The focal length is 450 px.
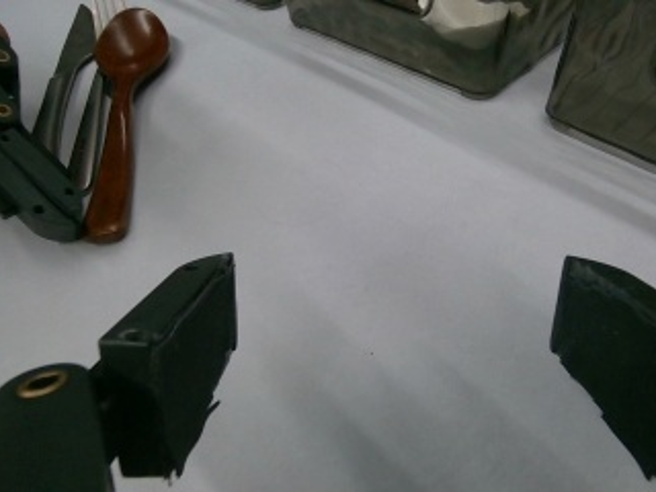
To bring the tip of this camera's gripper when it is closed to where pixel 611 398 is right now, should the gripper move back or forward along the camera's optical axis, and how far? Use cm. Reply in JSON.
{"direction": "back", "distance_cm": 3.6}

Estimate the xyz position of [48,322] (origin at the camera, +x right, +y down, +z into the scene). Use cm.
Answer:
(-9.8, 2.7, 16.0)

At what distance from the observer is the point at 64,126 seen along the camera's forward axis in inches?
9.51

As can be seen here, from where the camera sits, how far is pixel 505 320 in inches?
5.29

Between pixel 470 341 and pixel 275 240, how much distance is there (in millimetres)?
79

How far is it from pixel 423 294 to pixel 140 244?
0.363 feet

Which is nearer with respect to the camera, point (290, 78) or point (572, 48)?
point (572, 48)

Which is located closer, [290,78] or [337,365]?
[337,365]

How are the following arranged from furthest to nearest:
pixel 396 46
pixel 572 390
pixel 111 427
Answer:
1. pixel 396 46
2. pixel 572 390
3. pixel 111 427

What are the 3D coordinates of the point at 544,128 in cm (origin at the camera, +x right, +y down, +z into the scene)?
(9.3, -5.1, 18.7)

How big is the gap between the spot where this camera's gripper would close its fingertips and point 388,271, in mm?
41

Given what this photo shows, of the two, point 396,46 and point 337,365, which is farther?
point 396,46

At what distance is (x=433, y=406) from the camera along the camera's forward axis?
0.121 meters

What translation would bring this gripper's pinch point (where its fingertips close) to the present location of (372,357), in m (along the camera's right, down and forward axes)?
(-0.001, 0.027, 0.022)

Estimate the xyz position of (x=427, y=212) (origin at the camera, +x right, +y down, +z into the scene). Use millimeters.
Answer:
(38, -13, 167)

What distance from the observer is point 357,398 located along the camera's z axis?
12.6cm

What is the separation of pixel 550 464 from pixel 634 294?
58 millimetres

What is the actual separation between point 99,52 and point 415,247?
0.211m

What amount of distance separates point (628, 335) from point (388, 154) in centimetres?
13.3

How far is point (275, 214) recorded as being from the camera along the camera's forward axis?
7.00 inches

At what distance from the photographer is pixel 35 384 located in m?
0.062

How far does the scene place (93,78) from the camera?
10.24 inches

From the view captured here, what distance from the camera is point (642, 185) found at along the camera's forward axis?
160mm

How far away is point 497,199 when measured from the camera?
166 millimetres

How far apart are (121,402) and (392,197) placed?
129mm

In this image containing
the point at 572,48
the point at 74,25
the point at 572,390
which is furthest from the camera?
the point at 74,25

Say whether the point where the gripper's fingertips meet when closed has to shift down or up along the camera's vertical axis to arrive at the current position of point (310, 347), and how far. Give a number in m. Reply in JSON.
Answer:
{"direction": "down", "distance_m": 0.025}
